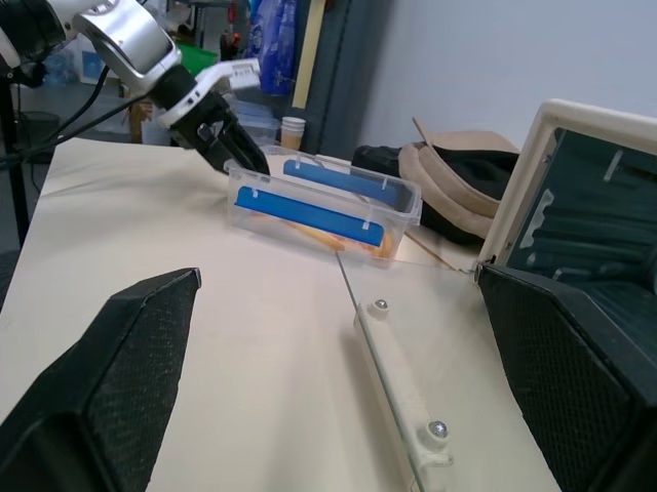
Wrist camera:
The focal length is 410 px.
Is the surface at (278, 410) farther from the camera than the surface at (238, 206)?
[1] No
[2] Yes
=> [1] No
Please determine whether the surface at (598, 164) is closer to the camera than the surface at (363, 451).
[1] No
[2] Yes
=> [1] No
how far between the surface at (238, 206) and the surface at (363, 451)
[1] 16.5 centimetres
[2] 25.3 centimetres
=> [2] 25.3 centimetres
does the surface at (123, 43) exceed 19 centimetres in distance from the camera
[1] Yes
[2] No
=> [1] Yes
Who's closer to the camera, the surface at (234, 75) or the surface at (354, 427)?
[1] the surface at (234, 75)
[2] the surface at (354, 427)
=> [2] the surface at (354, 427)
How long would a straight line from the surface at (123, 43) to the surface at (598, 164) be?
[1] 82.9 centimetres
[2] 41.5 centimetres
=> [2] 41.5 centimetres
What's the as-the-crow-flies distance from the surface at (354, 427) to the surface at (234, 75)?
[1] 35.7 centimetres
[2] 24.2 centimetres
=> [1] 35.7 centimetres
